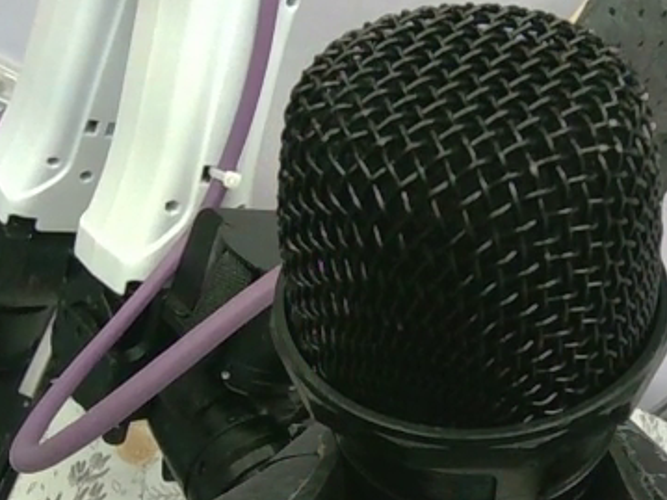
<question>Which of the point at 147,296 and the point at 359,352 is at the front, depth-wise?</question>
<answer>point at 359,352</answer>
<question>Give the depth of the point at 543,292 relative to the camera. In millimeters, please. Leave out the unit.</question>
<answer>86</answer>
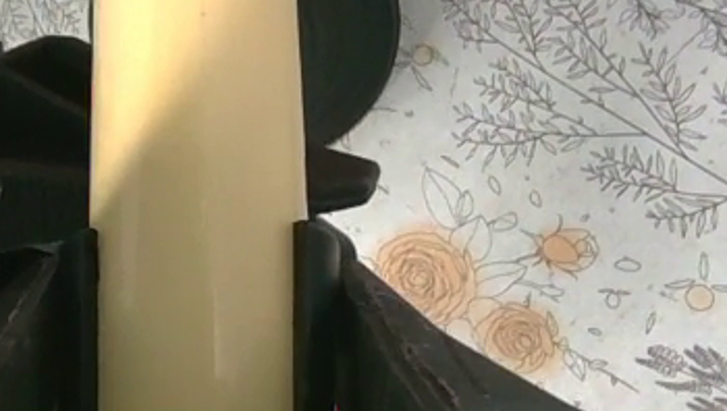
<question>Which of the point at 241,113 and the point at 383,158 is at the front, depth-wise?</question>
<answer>point at 241,113</answer>
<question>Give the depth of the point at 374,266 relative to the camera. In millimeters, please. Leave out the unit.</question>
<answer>369</answer>
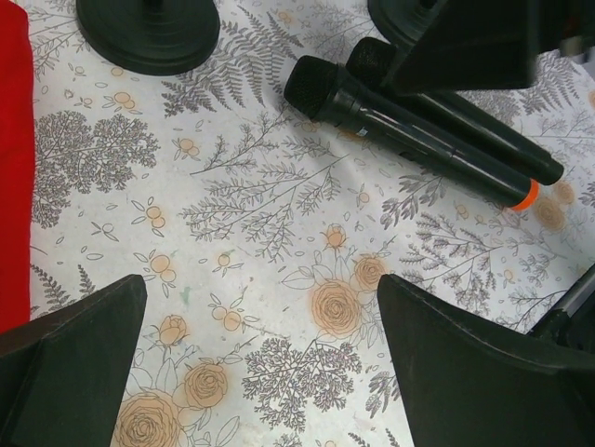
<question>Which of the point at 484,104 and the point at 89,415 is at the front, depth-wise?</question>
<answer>point at 89,415</answer>
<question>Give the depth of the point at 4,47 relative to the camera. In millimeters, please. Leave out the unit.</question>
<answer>243</answer>
